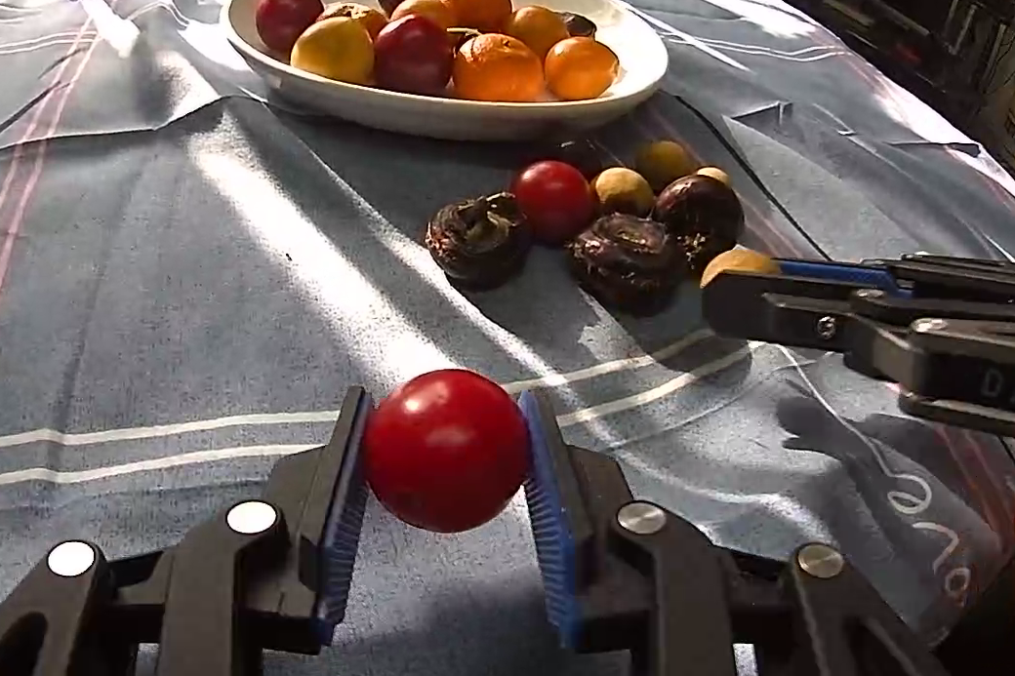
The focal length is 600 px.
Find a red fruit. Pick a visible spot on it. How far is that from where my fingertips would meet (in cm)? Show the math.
Where the fingertips would meet: pixel (443, 414), depth ~ 13.1 cm
Red fruit: pixel (444, 449), depth ~ 9.7 cm
Ahead = object depth - fingertip depth = 9.7 - 13.1 = -3.4 cm
Right of the fingertips ~ 0.0 cm
Down from the fingertips ~ -0.3 cm
Straight-line distance = sqrt(ahead**2 + right**2 + down**2) = sqrt((-3.4)**2 + 0.0**2 + (-0.3)**2) = 3.4 cm
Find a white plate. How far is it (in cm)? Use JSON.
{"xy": [630, 97], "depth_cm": 26.2}
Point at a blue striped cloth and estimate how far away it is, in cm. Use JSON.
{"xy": [78, 241], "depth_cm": 20.1}
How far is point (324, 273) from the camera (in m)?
0.204
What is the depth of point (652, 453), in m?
0.162
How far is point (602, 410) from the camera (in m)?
0.173
